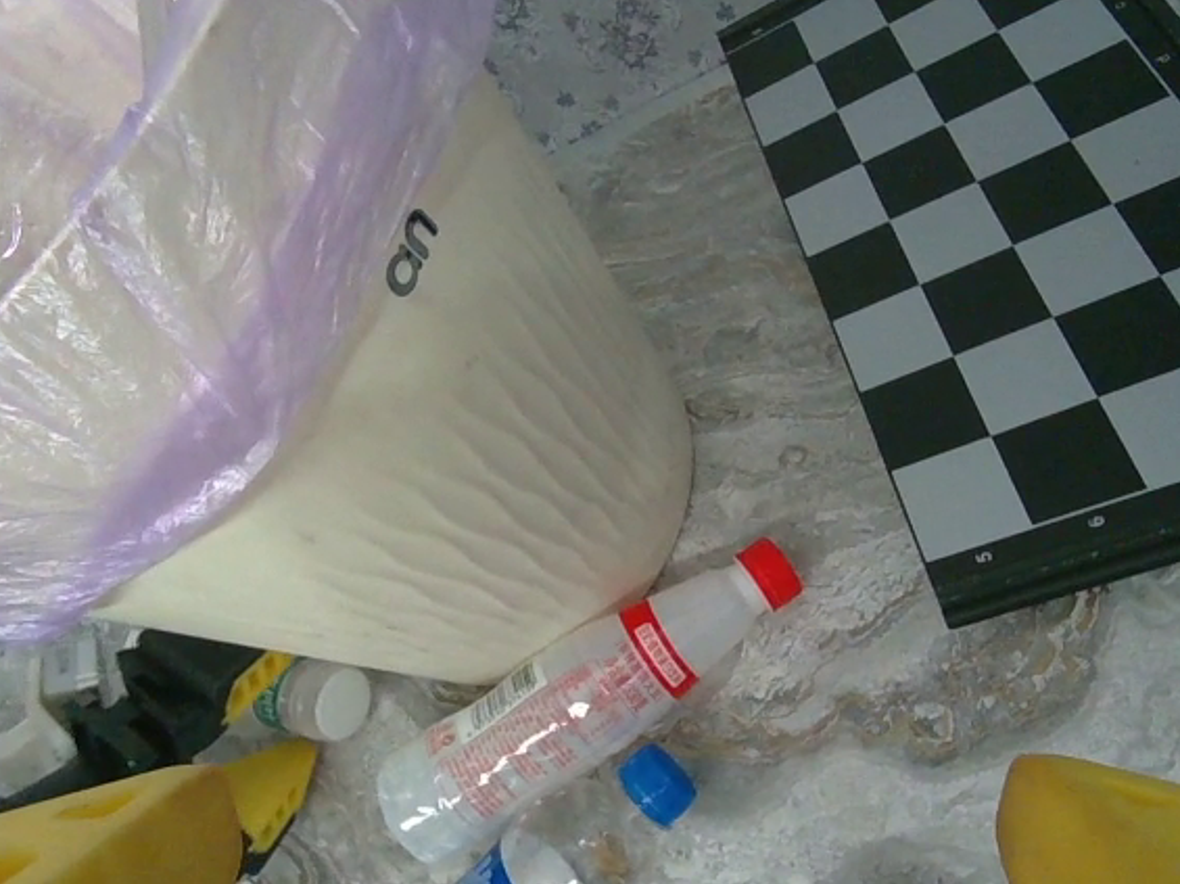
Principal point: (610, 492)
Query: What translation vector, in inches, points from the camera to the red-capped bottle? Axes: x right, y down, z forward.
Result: (-0.7, 3.5, 13.6)
